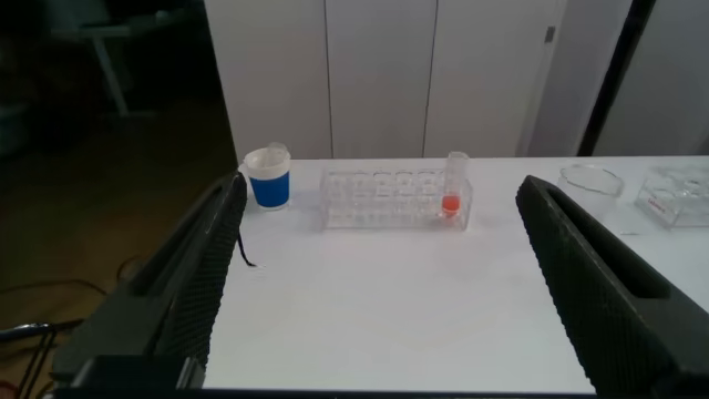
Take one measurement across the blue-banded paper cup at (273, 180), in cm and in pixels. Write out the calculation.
Real span: about 10.7 cm
Opposite edges: (263, 148), (282, 206)
Span in the image = sqrt((282 - 263)^2 + (206 - 148)^2) = 61 px
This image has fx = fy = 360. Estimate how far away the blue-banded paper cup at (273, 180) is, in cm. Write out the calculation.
Depth = focal length * real span / span in the image = 360 * 10.7 / 61 = 63.1 cm
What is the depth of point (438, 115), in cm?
141.9
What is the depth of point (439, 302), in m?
0.463
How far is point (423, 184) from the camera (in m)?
0.583
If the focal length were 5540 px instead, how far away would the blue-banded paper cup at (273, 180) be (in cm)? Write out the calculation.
Depth = focal length * real span / span in the image = 5540 * 10.7 / 61 = 971.8 cm
